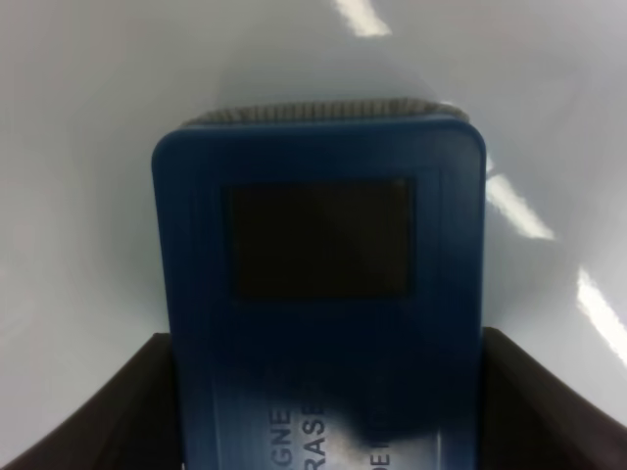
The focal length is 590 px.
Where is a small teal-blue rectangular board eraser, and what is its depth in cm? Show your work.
Pixel: (320, 244)
Edge pixels: (167, 292), (479, 292)
Span in the image = 479 - 167 = 312 px
True span ~ 5.2 cm
Distance = focal length * true span / span in the image = 590 * 5.2 / 312 = 9.8 cm
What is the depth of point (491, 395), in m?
0.10
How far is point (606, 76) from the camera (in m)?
0.11
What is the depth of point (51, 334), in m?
0.12
